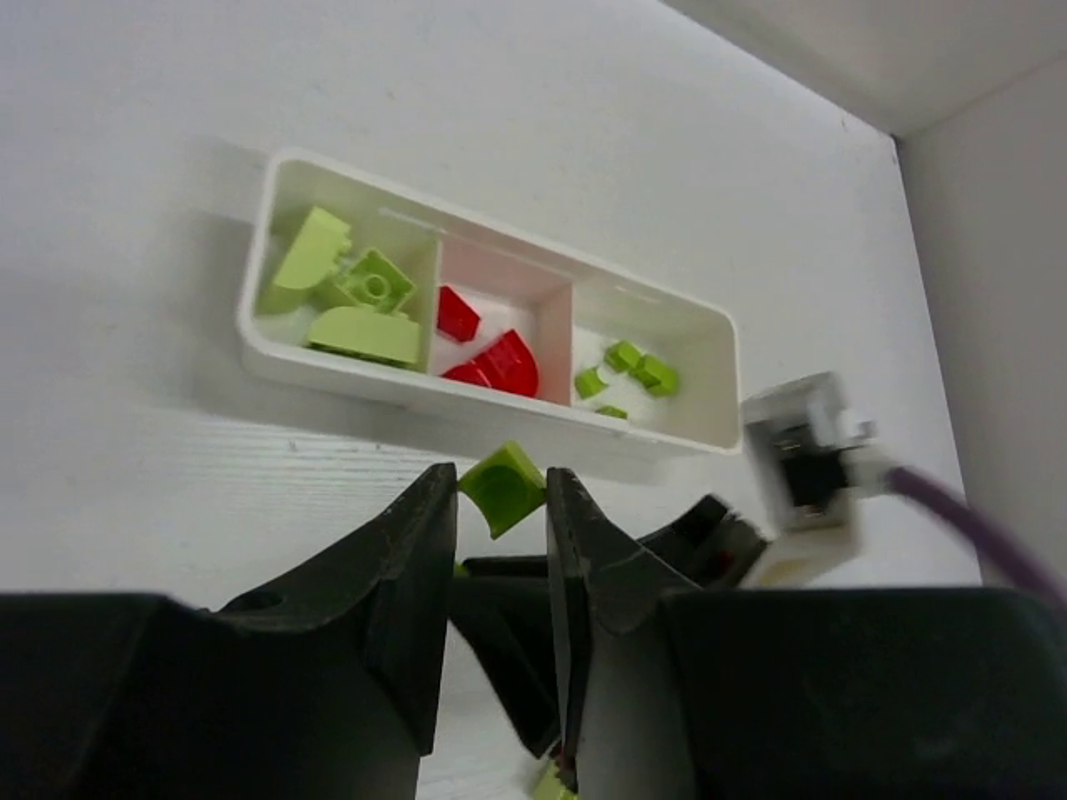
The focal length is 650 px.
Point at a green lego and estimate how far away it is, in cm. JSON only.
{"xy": [502, 484], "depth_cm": 15.1}
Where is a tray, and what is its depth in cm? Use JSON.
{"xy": [502, 402], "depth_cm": 31.1}
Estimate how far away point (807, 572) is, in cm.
18.1
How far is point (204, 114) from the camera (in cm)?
32.6
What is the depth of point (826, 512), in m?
0.175
